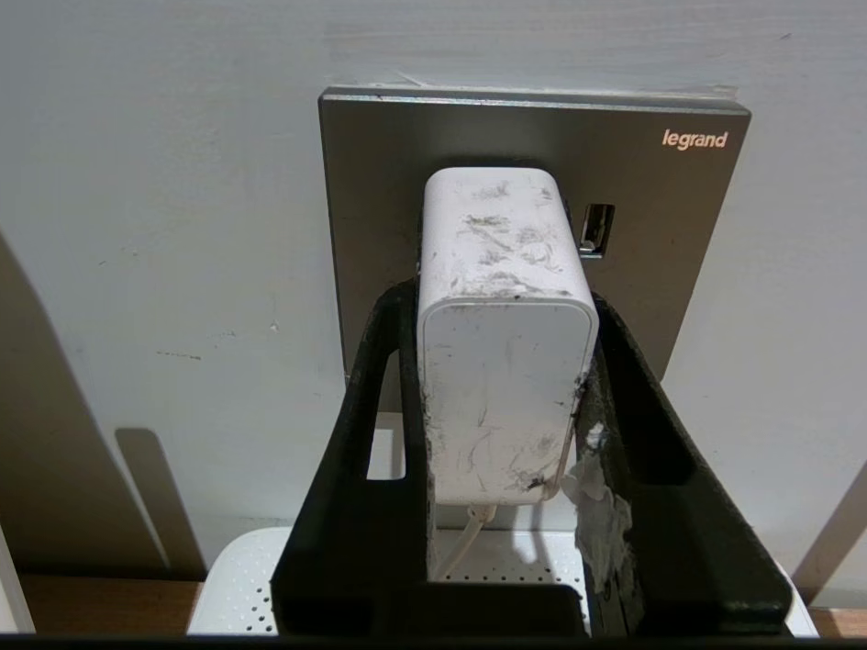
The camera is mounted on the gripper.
width of the small white boxy scuffed adapter @ (501, 339) in scene - 1.2 inches
shallower of the square grey metallic wall socket @ (681, 200) and the small white boxy scuffed adapter @ (501, 339) - the small white boxy scuffed adapter
the square grey metallic wall socket @ (681, 200)–the small white boxy scuffed adapter @ (501, 339) distance - 2.4 inches
real length of the small white boxy scuffed adapter @ (501, 339) - 2.8 inches
